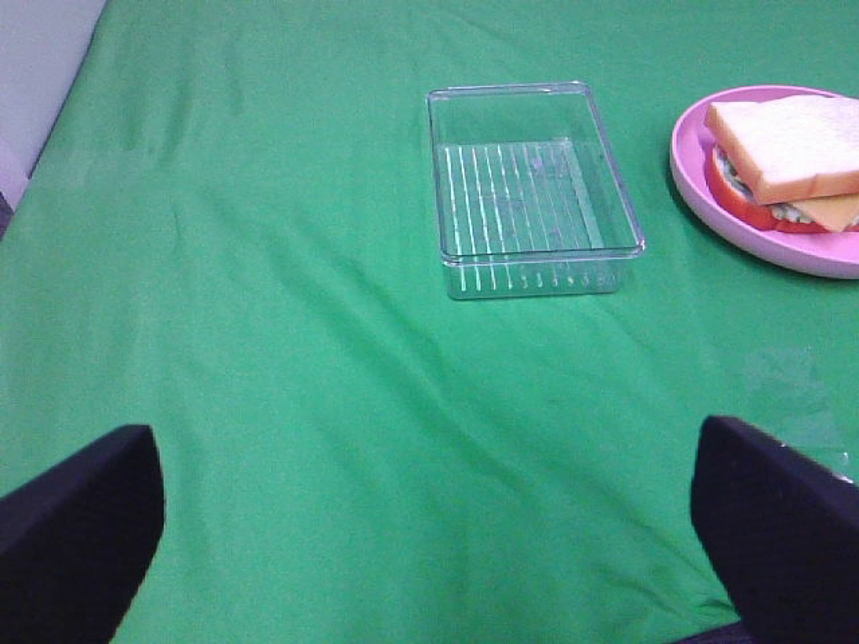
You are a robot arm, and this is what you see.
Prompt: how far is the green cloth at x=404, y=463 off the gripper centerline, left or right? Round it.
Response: 1 cm to the left

